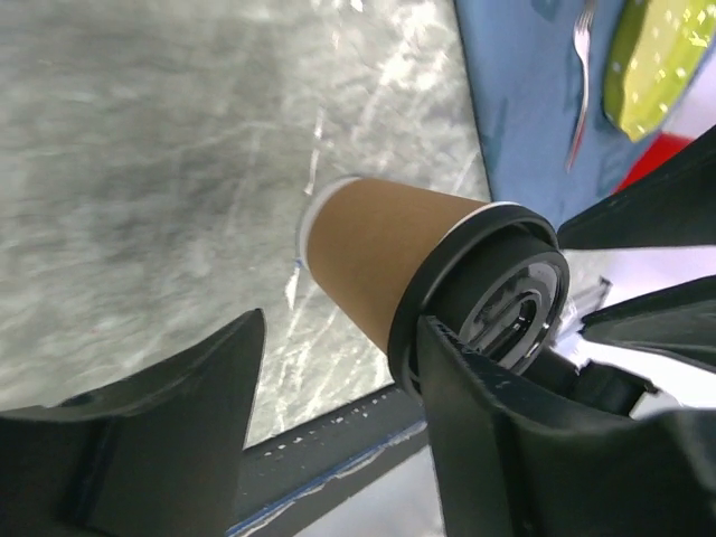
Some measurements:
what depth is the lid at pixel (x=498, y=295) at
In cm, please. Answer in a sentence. The distance between the lens and the lid at pixel (x=498, y=295) is 15.5 centimetres.
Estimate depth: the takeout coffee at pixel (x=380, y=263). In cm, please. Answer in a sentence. Judging by eye, the takeout coffee at pixel (x=380, y=263) is 16.6 centimetres from the camera.
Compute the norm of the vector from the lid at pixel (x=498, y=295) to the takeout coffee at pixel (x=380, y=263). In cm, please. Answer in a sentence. The lid at pixel (x=498, y=295) and the takeout coffee at pixel (x=380, y=263) sit about 4.4 centimetres from each other.
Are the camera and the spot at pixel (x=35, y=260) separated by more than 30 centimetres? Nope
